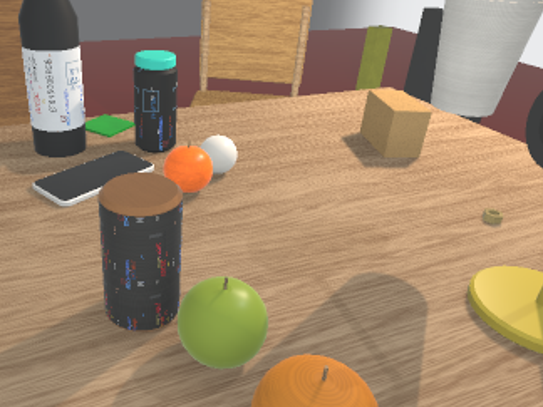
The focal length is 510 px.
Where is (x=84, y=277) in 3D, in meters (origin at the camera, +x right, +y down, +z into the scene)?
(-0.180, 0.072, 0.468)

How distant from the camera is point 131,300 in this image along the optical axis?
0.40m

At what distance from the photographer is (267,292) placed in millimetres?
487

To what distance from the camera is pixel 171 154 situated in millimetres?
613

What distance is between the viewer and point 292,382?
1.006 feet

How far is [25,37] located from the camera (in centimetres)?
60.5

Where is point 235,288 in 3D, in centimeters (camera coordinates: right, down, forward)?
(-2.8, 6.5, 38.3)

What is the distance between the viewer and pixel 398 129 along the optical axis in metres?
0.78

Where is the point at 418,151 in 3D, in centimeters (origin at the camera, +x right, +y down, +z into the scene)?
(21.7, -7.9, 80.8)

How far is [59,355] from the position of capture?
0.38 m

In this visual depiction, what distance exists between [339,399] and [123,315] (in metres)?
0.19

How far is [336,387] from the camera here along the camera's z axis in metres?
0.30

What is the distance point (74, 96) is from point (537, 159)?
54.7cm

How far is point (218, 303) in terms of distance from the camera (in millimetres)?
368

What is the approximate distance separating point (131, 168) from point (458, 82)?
0.40 metres
